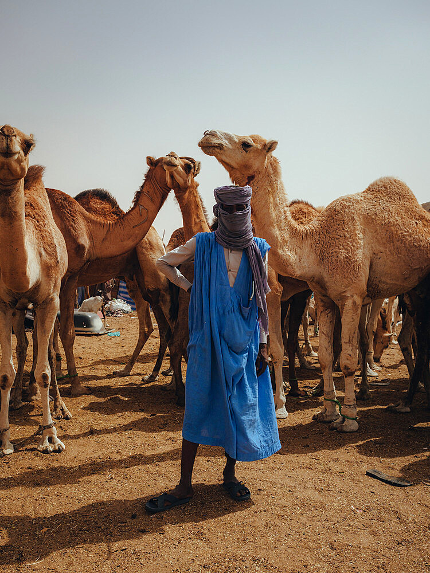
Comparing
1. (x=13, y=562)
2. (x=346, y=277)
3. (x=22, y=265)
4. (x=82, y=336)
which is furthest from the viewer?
(x=82, y=336)

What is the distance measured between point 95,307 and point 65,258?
8.08 metres

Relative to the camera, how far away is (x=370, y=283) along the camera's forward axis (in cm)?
535

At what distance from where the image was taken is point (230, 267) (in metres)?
3.39

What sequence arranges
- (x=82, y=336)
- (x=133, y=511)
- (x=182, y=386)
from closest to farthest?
(x=133, y=511) < (x=182, y=386) < (x=82, y=336)

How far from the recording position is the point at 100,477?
3824 millimetres

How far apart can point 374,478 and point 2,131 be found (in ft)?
13.1

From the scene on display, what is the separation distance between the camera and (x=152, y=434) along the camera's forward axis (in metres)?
4.91

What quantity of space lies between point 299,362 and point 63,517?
6.06m

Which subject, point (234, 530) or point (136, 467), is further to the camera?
point (136, 467)

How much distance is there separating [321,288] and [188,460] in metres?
2.72

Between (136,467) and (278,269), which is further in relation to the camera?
(278,269)

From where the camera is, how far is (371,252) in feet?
17.1

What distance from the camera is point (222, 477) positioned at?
3852mm

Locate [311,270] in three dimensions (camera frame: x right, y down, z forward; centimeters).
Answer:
(106, -18, 514)

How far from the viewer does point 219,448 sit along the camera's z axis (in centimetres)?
454

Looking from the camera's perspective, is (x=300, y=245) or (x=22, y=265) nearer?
(x=22, y=265)

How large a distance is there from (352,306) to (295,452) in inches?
64.1

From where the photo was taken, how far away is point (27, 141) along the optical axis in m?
3.62

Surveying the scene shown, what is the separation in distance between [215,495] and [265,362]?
107cm

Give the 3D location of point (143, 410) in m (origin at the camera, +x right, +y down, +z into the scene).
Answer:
(-0.89, 1.54, 5.81)

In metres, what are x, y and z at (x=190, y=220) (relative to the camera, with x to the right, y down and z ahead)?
(-0.32, -0.84, 6.00)

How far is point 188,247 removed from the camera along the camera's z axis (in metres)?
3.47
